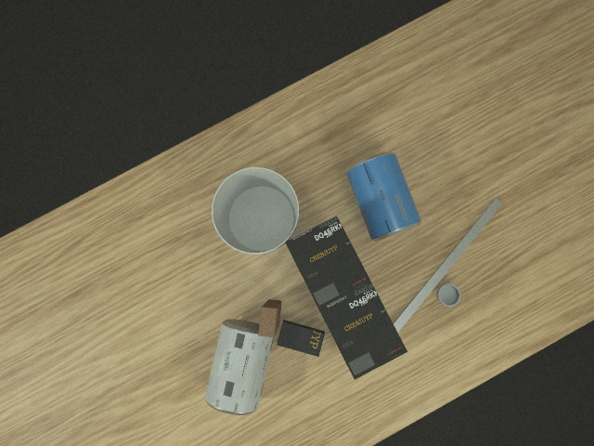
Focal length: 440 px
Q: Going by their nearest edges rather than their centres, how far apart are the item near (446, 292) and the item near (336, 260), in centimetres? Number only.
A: 9.0
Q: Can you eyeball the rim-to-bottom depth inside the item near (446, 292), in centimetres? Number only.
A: 1.0
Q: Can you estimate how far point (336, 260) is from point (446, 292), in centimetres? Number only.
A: 21.5
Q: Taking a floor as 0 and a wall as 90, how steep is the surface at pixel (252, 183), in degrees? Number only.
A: 83
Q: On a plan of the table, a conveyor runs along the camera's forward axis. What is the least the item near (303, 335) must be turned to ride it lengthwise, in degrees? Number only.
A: 70
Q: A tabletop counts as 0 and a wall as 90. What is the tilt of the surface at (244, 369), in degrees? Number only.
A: 16
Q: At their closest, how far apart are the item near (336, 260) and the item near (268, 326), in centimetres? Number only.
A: 4.3
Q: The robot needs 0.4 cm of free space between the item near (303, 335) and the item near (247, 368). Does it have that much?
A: yes
